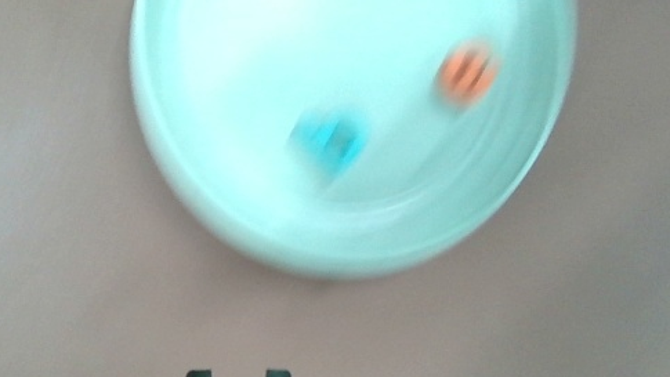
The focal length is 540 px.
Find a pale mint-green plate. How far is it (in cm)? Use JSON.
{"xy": [304, 6], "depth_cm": 24.7}
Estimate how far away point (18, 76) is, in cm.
24.3
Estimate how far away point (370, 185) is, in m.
0.266
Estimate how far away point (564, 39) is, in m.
0.247
